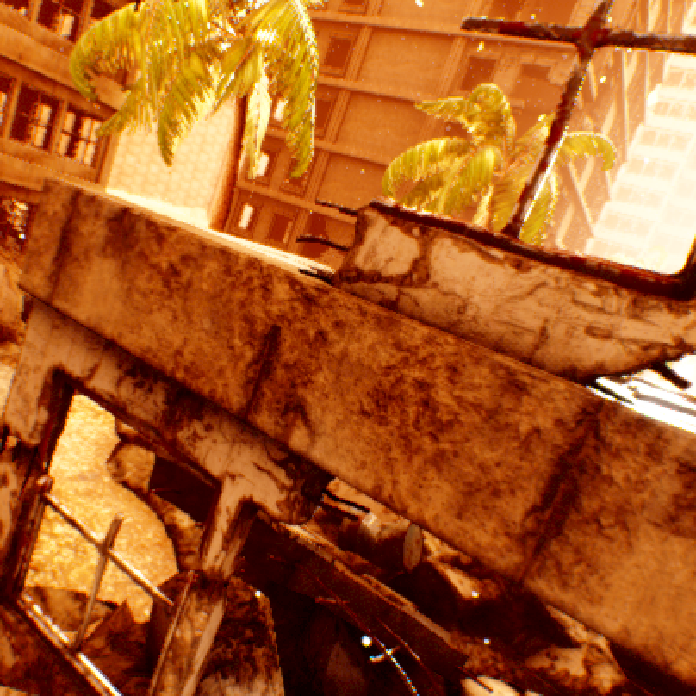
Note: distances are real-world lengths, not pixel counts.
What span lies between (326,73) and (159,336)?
96.6 ft

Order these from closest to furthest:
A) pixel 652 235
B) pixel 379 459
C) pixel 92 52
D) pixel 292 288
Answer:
pixel 379 459 < pixel 292 288 < pixel 92 52 < pixel 652 235

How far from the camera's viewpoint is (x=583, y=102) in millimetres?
27592

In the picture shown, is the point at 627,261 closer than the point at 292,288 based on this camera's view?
No

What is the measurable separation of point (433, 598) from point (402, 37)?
27.3 metres

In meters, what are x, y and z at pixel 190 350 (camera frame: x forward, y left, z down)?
(2.53, 0.74, 0.01)

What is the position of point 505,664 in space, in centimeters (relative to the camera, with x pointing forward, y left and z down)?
(588, -161, 327)

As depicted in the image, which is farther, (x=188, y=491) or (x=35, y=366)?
(x=188, y=491)

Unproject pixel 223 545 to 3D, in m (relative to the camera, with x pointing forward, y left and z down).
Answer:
(2.56, 0.59, 0.93)

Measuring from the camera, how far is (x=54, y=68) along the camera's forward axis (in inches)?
561

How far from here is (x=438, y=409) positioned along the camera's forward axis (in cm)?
201

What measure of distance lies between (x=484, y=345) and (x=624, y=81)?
36.8m

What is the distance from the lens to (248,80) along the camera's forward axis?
1167 centimetres

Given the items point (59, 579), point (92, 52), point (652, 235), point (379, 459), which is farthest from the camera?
point (652, 235)

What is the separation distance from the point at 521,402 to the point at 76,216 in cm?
247

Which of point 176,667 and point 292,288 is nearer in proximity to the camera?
point 292,288

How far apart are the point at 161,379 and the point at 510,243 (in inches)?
70.9

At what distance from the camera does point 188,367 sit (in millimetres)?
2534

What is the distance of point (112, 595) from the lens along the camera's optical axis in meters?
5.78

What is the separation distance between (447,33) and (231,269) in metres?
27.3

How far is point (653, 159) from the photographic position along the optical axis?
59297 mm

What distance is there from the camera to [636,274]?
1.89 m

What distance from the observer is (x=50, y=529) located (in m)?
6.16
